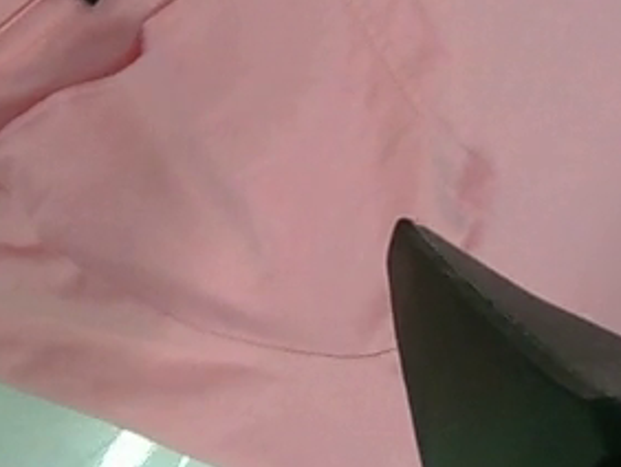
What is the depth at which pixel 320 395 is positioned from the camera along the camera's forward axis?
341mm

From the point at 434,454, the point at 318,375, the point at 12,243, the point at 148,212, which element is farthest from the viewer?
the point at 318,375

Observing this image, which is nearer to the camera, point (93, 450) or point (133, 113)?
point (133, 113)

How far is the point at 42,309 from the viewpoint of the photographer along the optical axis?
0.266 m

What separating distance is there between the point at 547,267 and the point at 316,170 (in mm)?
152

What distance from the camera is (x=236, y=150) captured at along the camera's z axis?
0.301m

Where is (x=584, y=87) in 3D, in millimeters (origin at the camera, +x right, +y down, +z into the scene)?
(127, -69, 421)

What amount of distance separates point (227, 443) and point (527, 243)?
0.172m

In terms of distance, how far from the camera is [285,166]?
12.41 inches

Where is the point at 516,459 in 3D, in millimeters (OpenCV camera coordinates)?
(21, 24, 99)

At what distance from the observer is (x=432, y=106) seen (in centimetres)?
35.8

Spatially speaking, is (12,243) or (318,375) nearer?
(12,243)

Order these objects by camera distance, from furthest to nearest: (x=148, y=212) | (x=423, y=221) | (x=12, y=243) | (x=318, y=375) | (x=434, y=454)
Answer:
(x=423, y=221) > (x=318, y=375) > (x=148, y=212) > (x=12, y=243) > (x=434, y=454)

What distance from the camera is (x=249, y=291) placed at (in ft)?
1.025

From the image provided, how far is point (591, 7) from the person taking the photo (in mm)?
414

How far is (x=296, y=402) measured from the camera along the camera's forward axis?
33.4 centimetres

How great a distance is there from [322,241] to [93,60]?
0.117 m

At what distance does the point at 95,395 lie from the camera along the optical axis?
28.3 cm

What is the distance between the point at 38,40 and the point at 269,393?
153 millimetres

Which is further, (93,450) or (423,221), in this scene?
(423,221)

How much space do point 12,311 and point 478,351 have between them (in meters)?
0.188

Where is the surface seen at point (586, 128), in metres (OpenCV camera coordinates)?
(0.129, -0.050, 0.427)

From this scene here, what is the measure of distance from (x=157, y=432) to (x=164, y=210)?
8.0 centimetres
